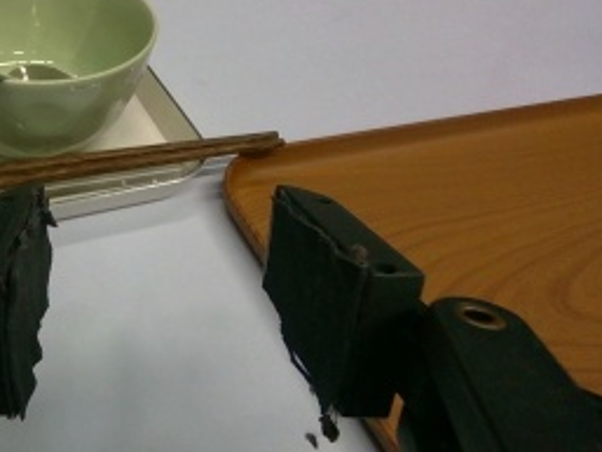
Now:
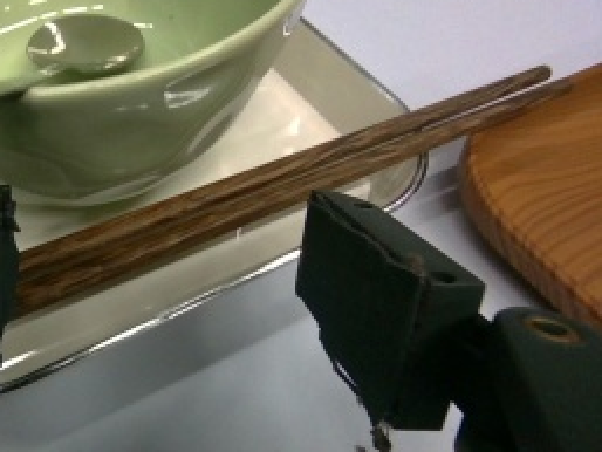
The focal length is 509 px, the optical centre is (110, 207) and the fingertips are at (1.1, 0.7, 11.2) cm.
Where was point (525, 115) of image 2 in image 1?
[269, 157]
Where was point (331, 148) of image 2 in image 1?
[153, 148]
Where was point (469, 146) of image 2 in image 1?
[232, 165]
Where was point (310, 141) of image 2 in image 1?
[145, 142]
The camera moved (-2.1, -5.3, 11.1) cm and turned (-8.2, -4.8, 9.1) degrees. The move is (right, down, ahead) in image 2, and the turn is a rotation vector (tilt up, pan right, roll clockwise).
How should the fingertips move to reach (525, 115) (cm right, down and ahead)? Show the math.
Same point in image 1: (269, 157)
Lens distortion: small
With the camera's turn undone = (269, 157) rotated by (8.2, 4.8, -9.1) degrees = (306, 50)
Shift in x = 306 - 525 = -219 px
Pixels from centre = 306 - 110 = 196 px
Depth = (focal length · move right - pixels from centre · move ahead) / shift = (509 · (-2.1) - 196 · 11.1) / (-219) = (-1068.9 - 2175.6) / (-219) = -3244.5 / (-219) = 14.8 cm
Right of the camera = (x - centre x) · depth / focal length = (525 - 110) · 14.8 / 509 = 12.1 cm
Down from the camera = (y - centre y) · depth / focal length = (115 - 207) · 14.8 / 509 = -2.7 cm
From the fingertips = (right, down, depth) - fingertips = (12.1, -2.7, 14.8) - (1.1, 0.7, 11.2) = (11.0, -3.4, 3.6) cm
Between the fingers? no
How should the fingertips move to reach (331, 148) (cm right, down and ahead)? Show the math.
Same point in image 1: (153, 148)
Lens distortion: small
With the camera's turn undone = (153, 148) rotated by (8.2, 4.8, -9.1) degrees = (182, 62)
Shift in x = 182 - 331 = -149 px
Pixels from centre = 182 - 110 = 72 px
Depth = (focal length · move right - pixels from centre · move ahead) / shift = (509 · (-2.1) - 72 · 11.1) / (-149) = (-1068.9 - 799.2) / (-149) = -1868.1 / (-149) = 12.5 cm
Right of the camera = (x - centre x) · depth / focal length = (331 - 110) · 12.5 / 509 = 5.4 cm
Down from the camera = (y - centre y) · depth / focal length = (148 - 207) · 12.5 / 509 = -1.4 cm
From the fingertips = (right, down, depth) - fingertips = (5.4, -1.4, 12.5) - (1.1, 0.7, 11.2) = (4.3, -2.1, 1.3) cm
Between the fingers? no
